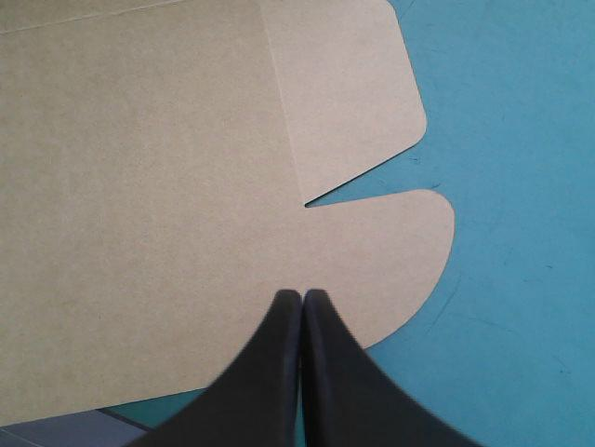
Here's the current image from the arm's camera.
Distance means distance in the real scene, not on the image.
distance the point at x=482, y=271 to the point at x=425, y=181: 7 centimeters
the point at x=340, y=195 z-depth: 31 centimeters
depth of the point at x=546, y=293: 29 centimeters
